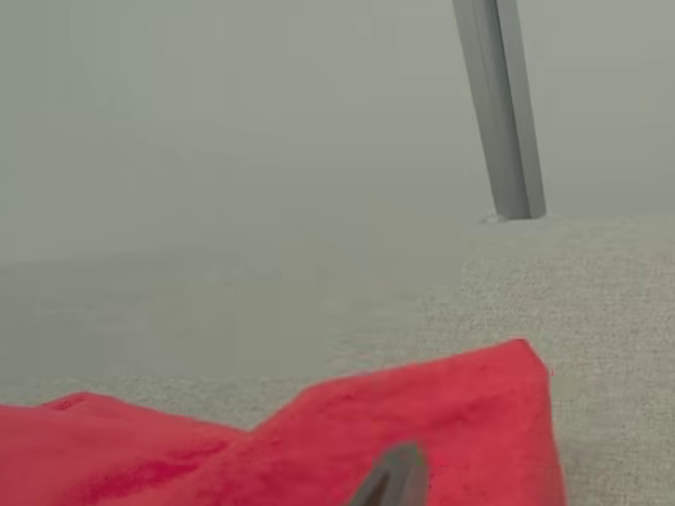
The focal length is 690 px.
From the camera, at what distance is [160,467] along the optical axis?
22.8 centimetres

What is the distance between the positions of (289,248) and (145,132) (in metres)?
0.496

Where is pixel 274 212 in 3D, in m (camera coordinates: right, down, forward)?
(-0.067, -0.043, 0.884)

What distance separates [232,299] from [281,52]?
44.4cm

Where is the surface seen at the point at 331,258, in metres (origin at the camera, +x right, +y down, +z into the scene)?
(-0.002, 0.004, 0.418)

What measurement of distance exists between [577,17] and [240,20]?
33.4 cm

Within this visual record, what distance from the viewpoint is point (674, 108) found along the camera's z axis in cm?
62.3

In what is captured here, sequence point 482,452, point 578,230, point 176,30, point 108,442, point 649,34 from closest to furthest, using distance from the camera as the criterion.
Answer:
1. point 482,452
2. point 108,442
3. point 578,230
4. point 649,34
5. point 176,30

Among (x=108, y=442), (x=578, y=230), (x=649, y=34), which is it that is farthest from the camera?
(x=649, y=34)

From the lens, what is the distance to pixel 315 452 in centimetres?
18.4

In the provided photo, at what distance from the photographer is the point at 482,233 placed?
0.405 metres

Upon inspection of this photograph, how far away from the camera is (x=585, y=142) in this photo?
676mm

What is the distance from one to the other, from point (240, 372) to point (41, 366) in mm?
116

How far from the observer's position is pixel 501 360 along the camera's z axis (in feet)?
0.609

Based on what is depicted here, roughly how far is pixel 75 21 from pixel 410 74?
0.355m

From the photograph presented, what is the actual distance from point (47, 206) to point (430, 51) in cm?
54.3

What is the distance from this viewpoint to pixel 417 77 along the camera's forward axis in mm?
740

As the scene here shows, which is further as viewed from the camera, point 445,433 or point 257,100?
point 257,100

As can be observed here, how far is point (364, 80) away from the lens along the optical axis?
76.4 cm

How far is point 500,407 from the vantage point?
0.175m

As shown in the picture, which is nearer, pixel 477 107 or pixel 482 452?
pixel 482 452

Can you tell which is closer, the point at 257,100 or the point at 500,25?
the point at 500,25

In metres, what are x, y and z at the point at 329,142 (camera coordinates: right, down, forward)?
(-0.004, -0.115, 0.813)
